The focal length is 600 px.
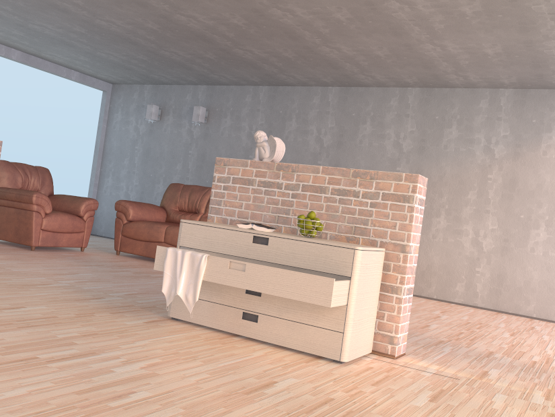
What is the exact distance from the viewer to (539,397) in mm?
2994

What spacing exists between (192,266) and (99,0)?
334 centimetres

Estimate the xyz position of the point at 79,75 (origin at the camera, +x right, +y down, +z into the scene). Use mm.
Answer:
(-3025, -2030, 8985)

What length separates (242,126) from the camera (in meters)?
8.35

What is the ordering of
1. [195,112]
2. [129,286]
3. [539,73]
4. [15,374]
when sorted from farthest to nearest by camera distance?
1. [195,112]
2. [539,73]
3. [129,286]
4. [15,374]

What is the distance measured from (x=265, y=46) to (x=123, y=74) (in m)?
3.24

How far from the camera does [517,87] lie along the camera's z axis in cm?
661

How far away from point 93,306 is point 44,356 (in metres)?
1.23

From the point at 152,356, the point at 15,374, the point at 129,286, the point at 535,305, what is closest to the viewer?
the point at 15,374

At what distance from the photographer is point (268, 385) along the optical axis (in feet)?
8.27

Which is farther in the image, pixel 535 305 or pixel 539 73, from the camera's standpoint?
pixel 535 305

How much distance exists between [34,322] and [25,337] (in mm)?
340

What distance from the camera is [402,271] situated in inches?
135

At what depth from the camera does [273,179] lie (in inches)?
152

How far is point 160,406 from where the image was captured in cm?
208

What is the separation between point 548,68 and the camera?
19.0ft

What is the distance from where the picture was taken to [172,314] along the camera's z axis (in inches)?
142

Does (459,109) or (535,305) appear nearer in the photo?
(535,305)

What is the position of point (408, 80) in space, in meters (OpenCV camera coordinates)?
(1.52, -1.48, 6.93)

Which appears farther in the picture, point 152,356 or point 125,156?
point 125,156

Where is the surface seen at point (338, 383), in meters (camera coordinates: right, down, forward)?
(0.28, 0.79, 2.72)

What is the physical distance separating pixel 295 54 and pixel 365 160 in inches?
67.6

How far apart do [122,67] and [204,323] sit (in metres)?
5.68
